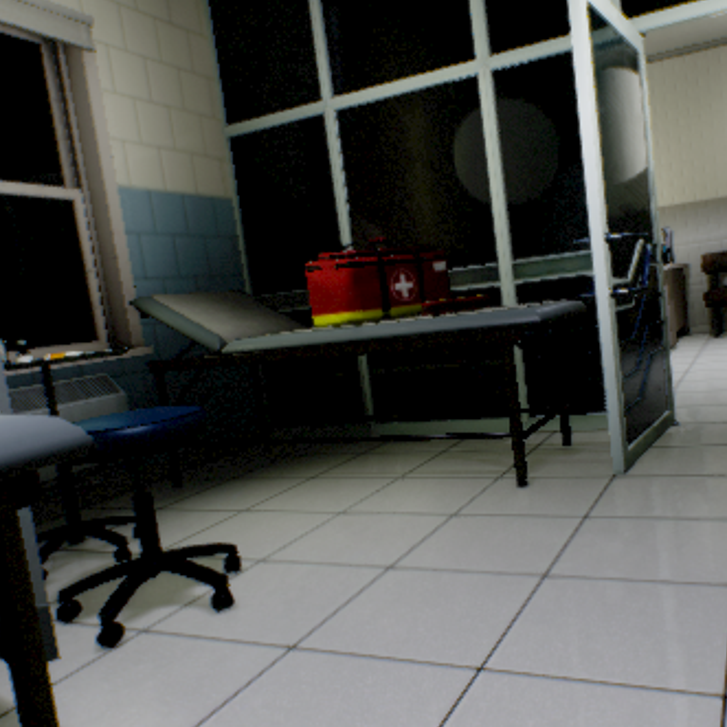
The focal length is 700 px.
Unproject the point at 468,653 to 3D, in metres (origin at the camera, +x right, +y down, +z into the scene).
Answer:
(0.25, 0.66, 1.57)

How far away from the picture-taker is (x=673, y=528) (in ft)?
6.89

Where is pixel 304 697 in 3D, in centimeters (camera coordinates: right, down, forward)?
(-12, 72, 152)

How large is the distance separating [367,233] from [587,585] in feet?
9.52

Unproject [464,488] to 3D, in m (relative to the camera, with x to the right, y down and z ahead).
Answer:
(0.44, 0.53, 2.93)

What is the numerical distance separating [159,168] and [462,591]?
10.6ft

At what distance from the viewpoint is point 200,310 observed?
3.80 metres

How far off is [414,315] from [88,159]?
1.91m

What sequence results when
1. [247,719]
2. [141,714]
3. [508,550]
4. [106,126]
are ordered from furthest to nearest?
1. [106,126]
2. [508,550]
3. [141,714]
4. [247,719]

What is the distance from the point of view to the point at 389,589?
2.01 metres

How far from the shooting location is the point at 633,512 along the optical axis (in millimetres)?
2300

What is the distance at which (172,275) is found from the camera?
4264 mm

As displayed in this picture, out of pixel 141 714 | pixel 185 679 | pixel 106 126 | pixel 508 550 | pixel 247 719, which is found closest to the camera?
pixel 247 719

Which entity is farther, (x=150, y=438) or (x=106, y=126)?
(x=106, y=126)

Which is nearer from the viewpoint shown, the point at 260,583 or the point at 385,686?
the point at 385,686

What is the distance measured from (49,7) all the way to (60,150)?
662 mm

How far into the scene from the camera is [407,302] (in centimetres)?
341

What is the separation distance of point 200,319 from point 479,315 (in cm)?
153

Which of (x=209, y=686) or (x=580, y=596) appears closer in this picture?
(x=209, y=686)

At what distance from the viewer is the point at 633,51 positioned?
10.8 feet

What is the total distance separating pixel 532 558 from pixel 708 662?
28.6 inches

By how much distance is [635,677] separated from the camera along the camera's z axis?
4.42ft

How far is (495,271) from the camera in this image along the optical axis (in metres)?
3.90
